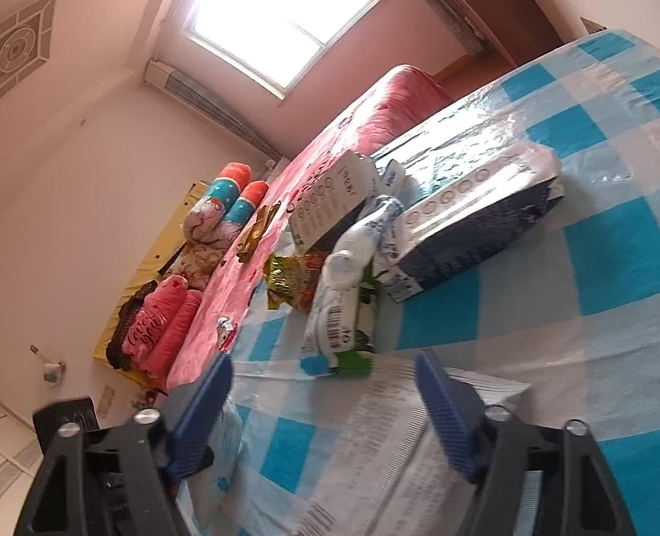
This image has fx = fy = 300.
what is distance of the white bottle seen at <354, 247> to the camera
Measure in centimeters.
19.3cm.
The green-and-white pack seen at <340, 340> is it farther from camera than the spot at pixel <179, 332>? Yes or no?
No.
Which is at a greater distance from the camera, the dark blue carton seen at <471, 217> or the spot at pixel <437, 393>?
The dark blue carton seen at <471, 217>.
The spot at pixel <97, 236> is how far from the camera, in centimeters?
200.1cm.
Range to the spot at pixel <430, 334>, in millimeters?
168mm.
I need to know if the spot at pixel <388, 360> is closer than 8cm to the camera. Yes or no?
No.
